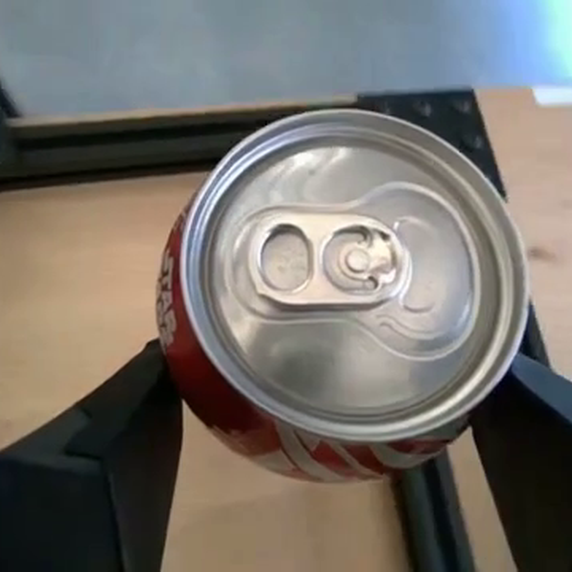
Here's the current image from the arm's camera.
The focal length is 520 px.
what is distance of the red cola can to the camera approx. 8.3 centimeters
